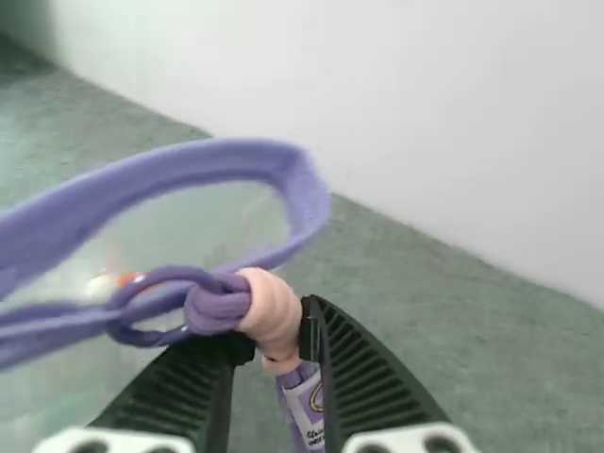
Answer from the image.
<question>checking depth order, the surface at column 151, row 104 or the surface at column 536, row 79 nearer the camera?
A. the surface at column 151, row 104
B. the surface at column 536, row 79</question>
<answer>B</answer>
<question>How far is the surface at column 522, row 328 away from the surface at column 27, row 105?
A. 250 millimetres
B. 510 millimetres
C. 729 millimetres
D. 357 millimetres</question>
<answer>B</answer>
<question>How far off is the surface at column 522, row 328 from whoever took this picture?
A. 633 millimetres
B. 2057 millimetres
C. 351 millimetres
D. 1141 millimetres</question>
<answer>C</answer>
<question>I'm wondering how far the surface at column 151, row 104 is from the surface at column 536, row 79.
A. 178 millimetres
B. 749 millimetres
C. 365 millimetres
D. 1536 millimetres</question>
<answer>C</answer>
